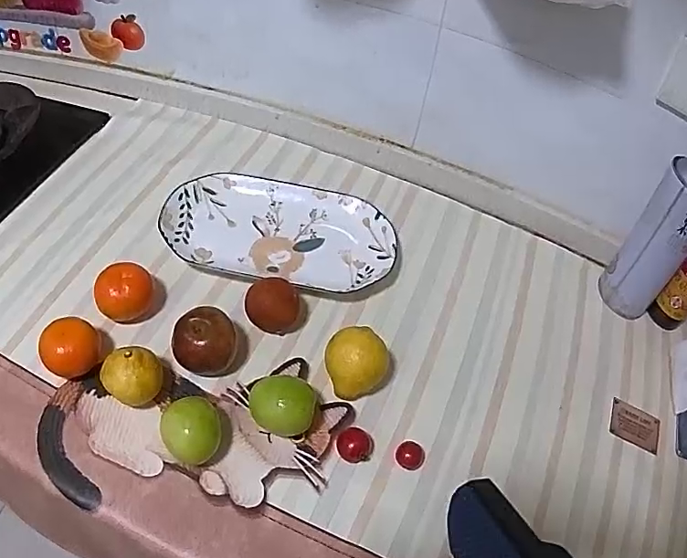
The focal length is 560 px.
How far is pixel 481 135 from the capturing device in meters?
0.69

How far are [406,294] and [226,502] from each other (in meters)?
0.31

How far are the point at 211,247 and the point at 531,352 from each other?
0.39m

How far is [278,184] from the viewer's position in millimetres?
683

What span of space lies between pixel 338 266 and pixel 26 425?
1.232 ft

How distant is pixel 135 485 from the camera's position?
1.470 ft

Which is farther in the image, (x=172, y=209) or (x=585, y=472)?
(x=172, y=209)

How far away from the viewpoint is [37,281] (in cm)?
56.8

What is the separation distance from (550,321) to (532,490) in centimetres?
21.7

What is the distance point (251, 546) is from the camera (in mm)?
434

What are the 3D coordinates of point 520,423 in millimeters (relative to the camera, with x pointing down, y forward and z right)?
(145, 557, 190)

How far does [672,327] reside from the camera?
26.67 inches

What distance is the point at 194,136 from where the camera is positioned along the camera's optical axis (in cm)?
76.3

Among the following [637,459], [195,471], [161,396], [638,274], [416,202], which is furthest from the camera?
[416,202]

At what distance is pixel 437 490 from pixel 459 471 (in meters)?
0.03

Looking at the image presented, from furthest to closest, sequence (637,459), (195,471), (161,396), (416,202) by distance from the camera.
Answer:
(416,202) → (637,459) → (161,396) → (195,471)

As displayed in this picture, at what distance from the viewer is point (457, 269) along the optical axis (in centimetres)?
67.6

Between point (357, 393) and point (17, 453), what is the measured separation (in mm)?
330

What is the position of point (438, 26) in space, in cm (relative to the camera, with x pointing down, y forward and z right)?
(-28.9, 60.0, 12.1)

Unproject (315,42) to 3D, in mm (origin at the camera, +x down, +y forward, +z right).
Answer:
(-298, 667, -24)

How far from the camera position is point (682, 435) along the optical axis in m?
0.57

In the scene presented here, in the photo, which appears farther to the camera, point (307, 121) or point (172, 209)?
point (307, 121)

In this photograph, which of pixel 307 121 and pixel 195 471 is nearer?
pixel 195 471
